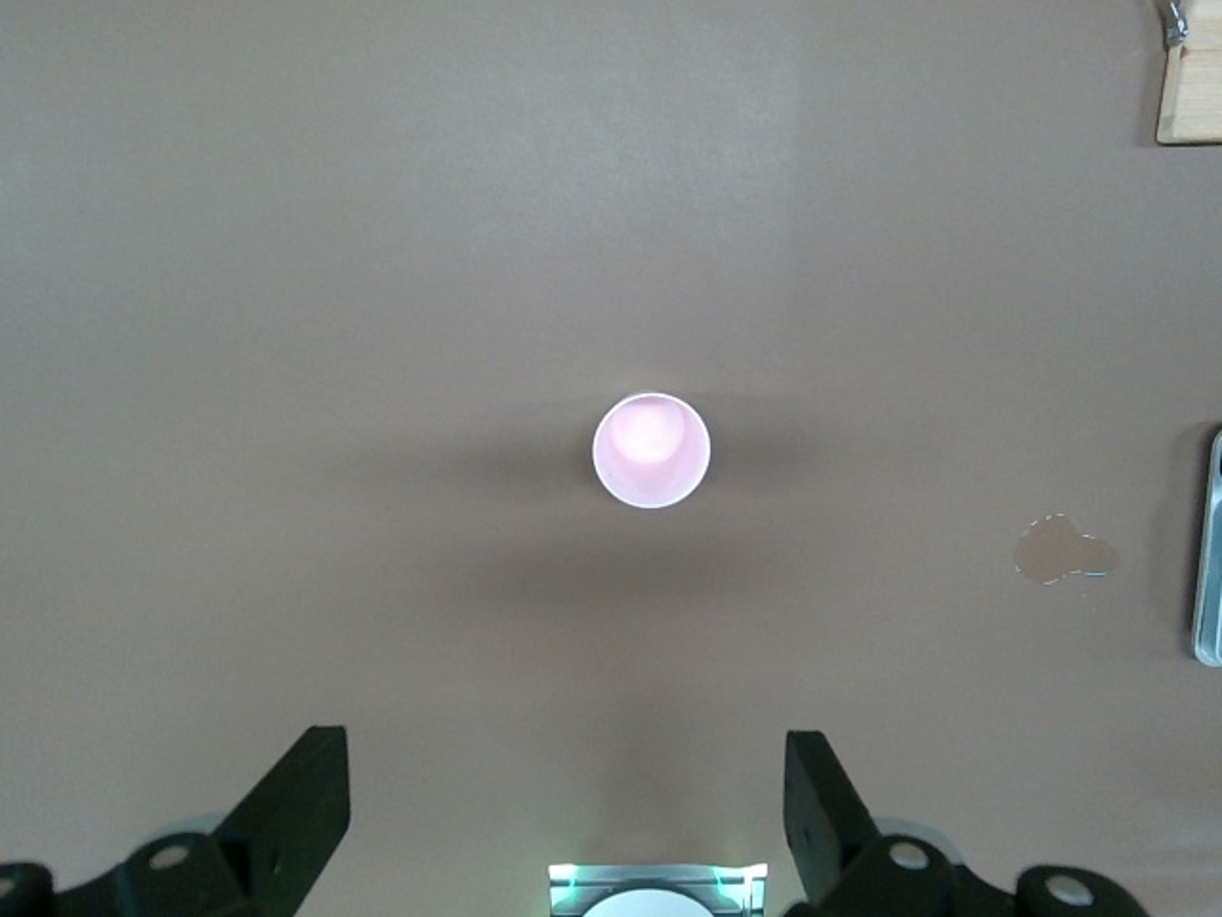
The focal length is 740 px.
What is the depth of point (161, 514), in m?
0.575
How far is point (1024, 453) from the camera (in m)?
0.568
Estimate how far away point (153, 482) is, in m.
0.569
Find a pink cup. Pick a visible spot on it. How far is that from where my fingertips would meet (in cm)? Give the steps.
Where the fingertips would meet: pixel (570, 746), depth ≈ 16.4 cm
Pink cup: pixel (650, 451), depth ≈ 56.2 cm
Ahead = object depth - fingertip depth = 56.2 - 16.4 = 39.8 cm
Right of the fingertips ≈ 3.5 cm
Down from the fingertips ≈ -7.4 cm
Total distance = sqrt(ahead^2 + right^2 + down^2) = sqrt(39.8^2 + 3.5^2 + (-7.4)^2) = 40.6 cm
